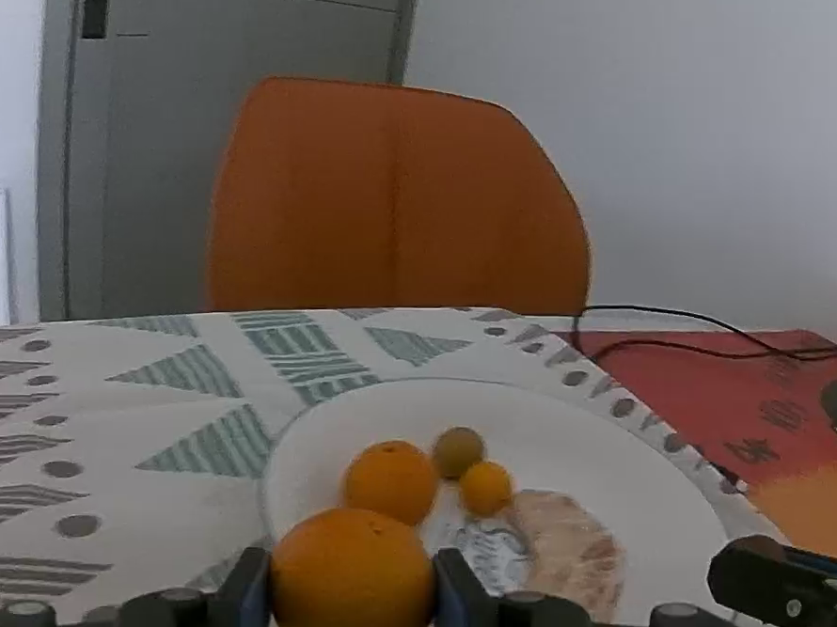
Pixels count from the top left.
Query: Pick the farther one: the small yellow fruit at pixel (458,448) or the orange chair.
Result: The orange chair.
